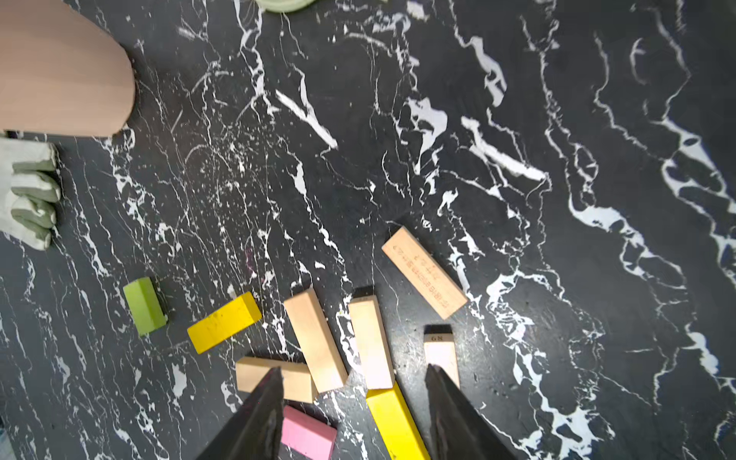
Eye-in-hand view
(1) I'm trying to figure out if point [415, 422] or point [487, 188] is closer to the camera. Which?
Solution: point [487, 188]
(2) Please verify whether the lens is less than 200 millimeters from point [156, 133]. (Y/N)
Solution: N
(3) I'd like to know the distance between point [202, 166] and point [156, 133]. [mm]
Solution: about 75 millimeters
